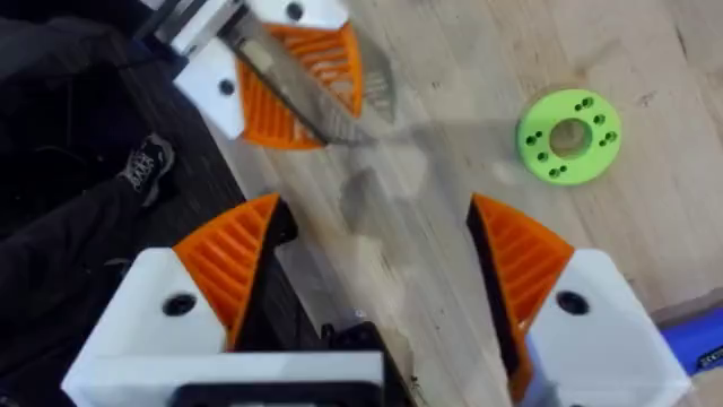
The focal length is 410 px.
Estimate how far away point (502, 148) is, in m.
0.412
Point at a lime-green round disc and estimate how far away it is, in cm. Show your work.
Location: (568, 138)
Edges: (536, 104), (603, 170)
Size in the image = sqrt((603 - 536)^2 + (170 - 104)^2) = 94 px
Real size: about 8.7 cm
Depth = focal length * real size / size in the image = 410 * 8.7 / 94 = 37.9 cm
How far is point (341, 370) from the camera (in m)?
0.093
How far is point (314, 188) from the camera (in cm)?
45.4
